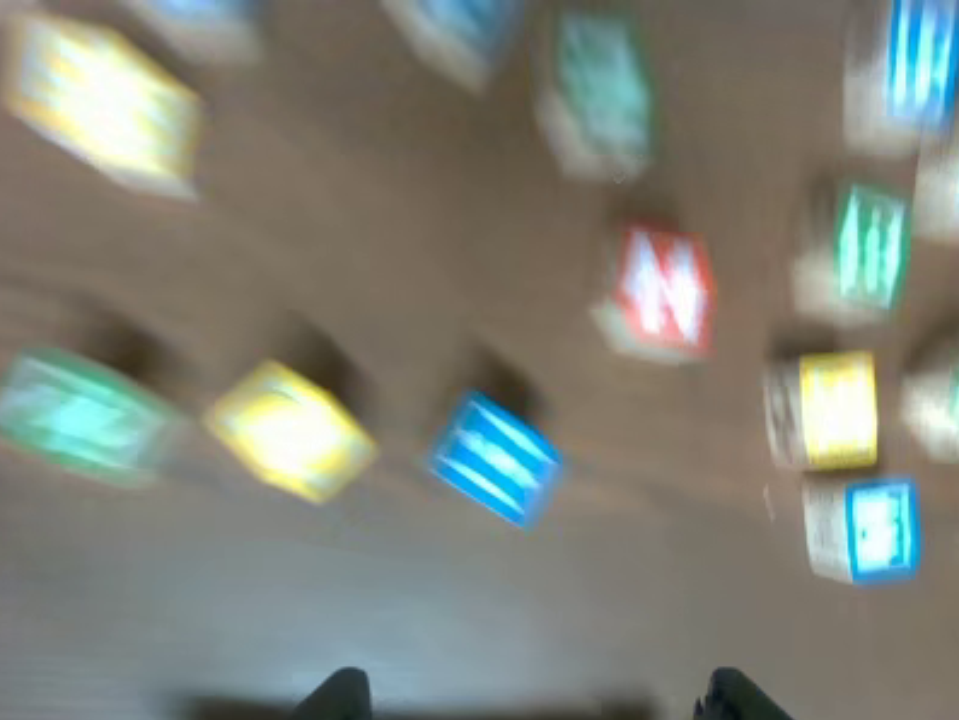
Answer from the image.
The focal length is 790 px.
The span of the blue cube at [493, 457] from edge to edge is 4.2cm.
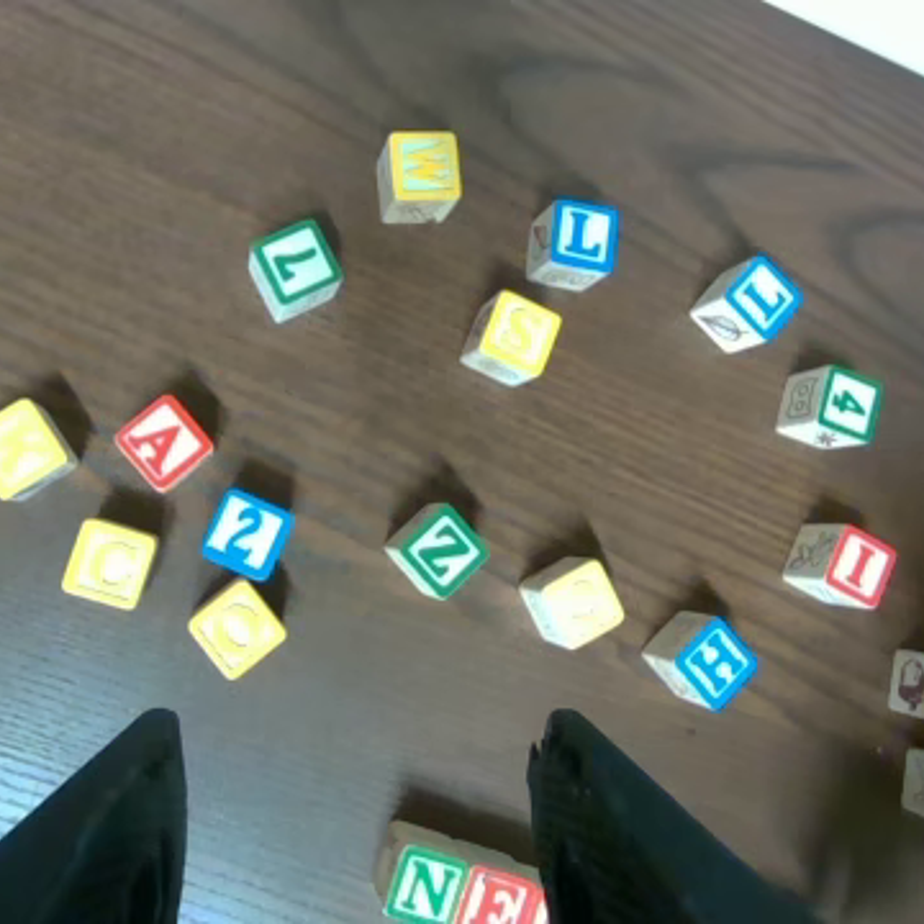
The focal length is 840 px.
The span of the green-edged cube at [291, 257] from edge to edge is 3.5cm.
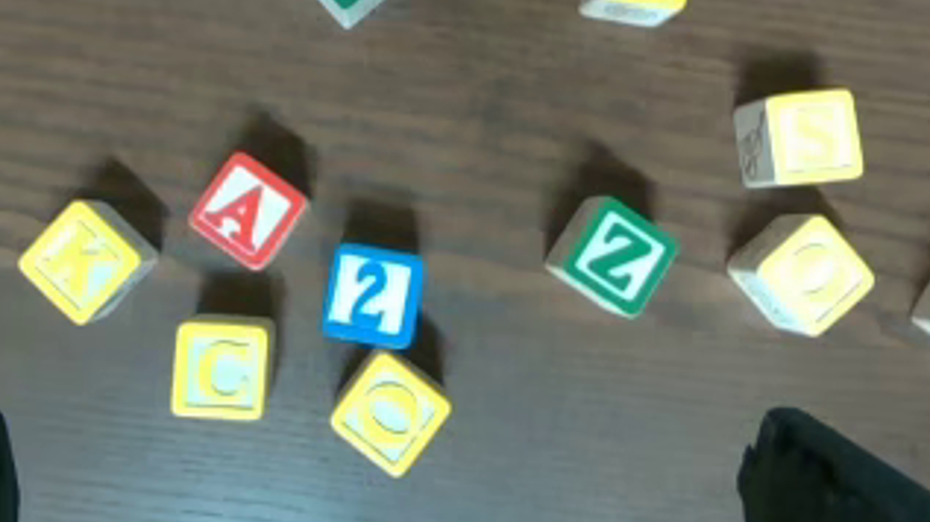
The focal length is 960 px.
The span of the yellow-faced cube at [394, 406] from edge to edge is 3.2cm.
